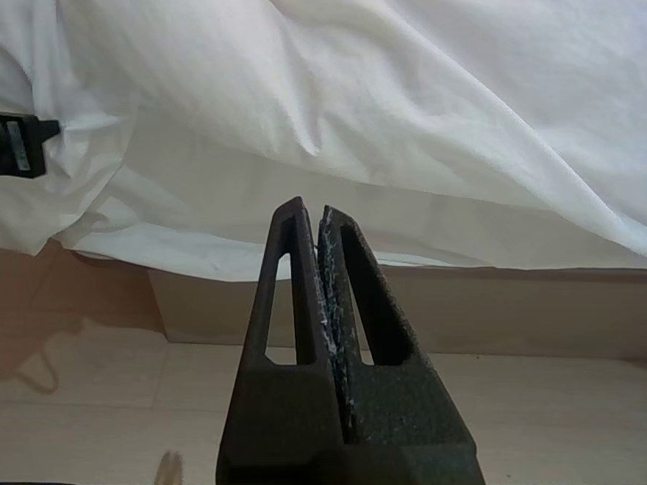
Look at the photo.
<question>Find which of the spot at (463, 212) and the spot at (79, 226) lies farther from the camera.</question>
<answer>The spot at (79, 226).</answer>
<question>Find which of the spot at (15, 223) and the spot at (520, 307) lies farther from the camera.</question>
<answer>The spot at (520, 307).</answer>
<question>Find which of the spot at (113, 69) and the spot at (198, 224) lies farther from the camera.</question>
<answer>The spot at (198, 224).</answer>
<question>Please report the distance between the lens and the spot at (187, 165). (in cm)</question>
<answer>Approximately 51.0cm.</answer>
<question>How distant is the spot at (463, 212) from the spot at (198, 224)? (in cm)</question>
<answer>Approximately 30.9cm.</answer>
